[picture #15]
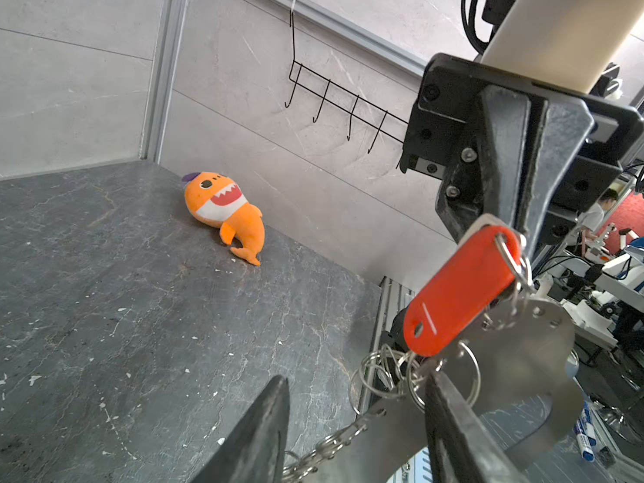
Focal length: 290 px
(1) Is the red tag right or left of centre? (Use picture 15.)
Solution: right
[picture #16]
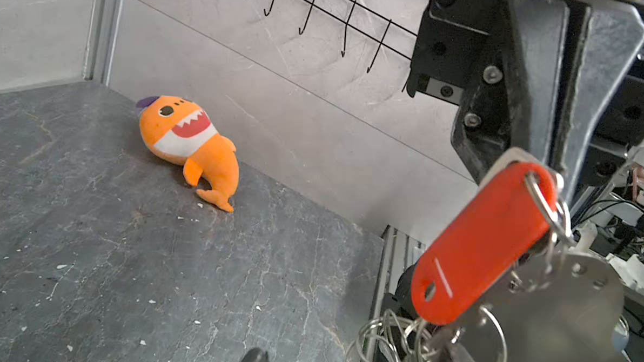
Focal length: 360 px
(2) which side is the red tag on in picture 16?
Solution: right
